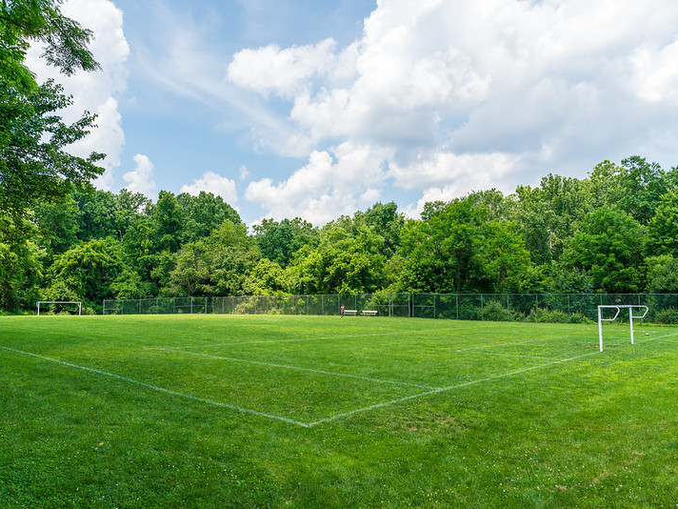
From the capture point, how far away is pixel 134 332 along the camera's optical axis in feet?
65.5

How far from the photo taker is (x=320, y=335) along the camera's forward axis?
19452mm

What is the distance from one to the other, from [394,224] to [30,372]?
71.6 metres

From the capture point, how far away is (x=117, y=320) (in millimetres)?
31907

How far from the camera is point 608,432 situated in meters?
5.49

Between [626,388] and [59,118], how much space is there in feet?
58.6

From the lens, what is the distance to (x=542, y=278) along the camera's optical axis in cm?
4841

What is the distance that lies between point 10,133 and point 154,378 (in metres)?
7.30

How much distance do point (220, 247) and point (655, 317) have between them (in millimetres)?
53461

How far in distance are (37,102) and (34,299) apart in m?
47.7

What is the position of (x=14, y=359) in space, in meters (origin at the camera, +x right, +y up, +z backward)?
(-7.56, -2.46, -10.21)

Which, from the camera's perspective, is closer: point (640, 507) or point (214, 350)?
point (640, 507)

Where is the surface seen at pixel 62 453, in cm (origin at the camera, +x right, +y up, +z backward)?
(-270, -194, -429)

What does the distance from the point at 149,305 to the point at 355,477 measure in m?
58.1

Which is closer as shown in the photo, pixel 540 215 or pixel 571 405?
pixel 571 405

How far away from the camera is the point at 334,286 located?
183ft

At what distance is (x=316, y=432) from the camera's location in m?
5.24

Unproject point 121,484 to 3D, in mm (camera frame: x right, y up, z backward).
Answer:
(-1805, -1908, -3660)

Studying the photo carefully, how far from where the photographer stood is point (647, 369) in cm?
1051

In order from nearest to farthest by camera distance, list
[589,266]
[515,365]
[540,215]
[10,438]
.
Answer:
[10,438] → [515,365] → [589,266] → [540,215]

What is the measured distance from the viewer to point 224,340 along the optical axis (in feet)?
53.7

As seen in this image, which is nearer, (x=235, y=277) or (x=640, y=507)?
(x=640, y=507)

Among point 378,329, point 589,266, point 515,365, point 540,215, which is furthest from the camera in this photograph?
point 540,215
